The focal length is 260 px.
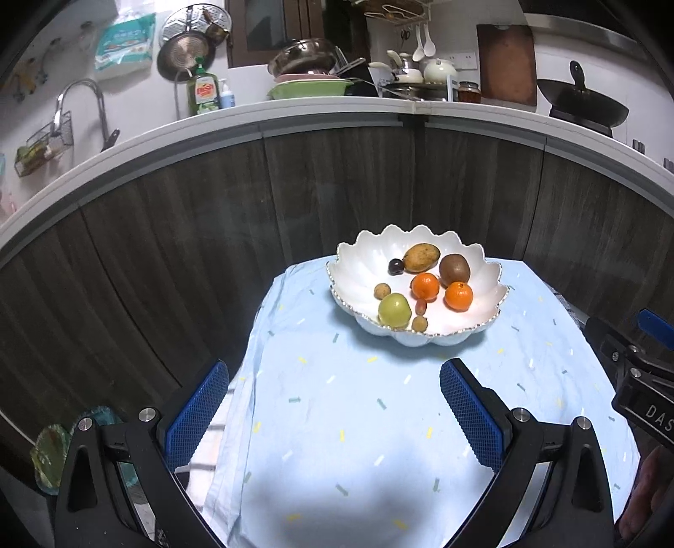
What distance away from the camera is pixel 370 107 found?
505mm

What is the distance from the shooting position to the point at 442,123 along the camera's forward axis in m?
0.537

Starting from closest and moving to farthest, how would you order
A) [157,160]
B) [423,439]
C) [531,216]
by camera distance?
1. [423,439]
2. [157,160]
3. [531,216]

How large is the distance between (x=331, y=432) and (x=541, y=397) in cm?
27.6

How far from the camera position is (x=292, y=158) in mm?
499

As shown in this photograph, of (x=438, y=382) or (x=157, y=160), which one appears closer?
(x=438, y=382)

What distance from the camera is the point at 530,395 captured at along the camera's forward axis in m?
0.244

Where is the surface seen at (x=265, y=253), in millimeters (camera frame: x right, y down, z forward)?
(-158, -75, 576)

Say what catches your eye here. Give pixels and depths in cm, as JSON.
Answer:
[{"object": "green apple", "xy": [394, 310], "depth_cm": 34.4}, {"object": "pale blue speckled tablecloth", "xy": [358, 413], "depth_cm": 26.9}, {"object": "white scalloped ceramic bowl", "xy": [485, 270], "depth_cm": 39.1}, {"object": "brown kiwi", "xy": [454, 268], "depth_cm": 39.8}, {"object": "yellow-brown mango", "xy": [420, 257], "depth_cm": 45.0}]

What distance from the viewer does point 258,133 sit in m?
0.430

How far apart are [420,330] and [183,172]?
1.605 ft

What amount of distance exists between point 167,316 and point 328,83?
847mm

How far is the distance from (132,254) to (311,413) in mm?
446

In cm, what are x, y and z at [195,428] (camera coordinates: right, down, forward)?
(-4.9, 5.0, 7.2)

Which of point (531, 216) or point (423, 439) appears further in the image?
point (531, 216)

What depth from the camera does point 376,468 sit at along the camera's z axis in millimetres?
213

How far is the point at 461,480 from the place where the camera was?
18.5 centimetres

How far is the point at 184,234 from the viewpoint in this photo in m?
0.448
